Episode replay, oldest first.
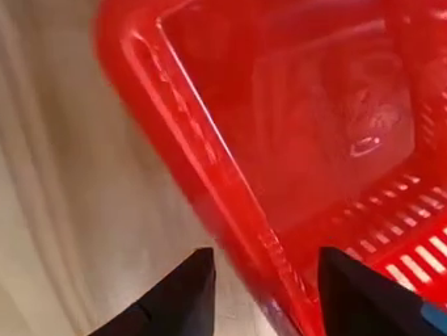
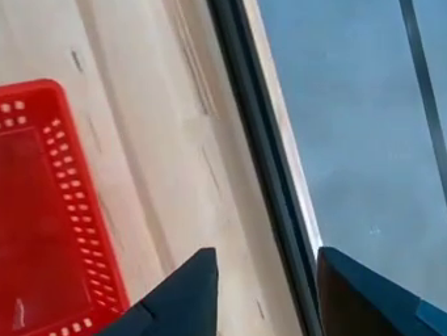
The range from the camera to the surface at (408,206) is one hundred fifty-one centimetres.
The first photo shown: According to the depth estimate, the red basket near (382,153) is fifteen centimetres from the camera.
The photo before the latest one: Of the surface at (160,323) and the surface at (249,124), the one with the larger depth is the surface at (249,124).
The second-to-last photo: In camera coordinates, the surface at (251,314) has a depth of seventeen centimetres.
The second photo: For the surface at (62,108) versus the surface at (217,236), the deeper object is the surface at (217,236).
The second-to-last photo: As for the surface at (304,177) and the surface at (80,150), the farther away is the surface at (304,177).
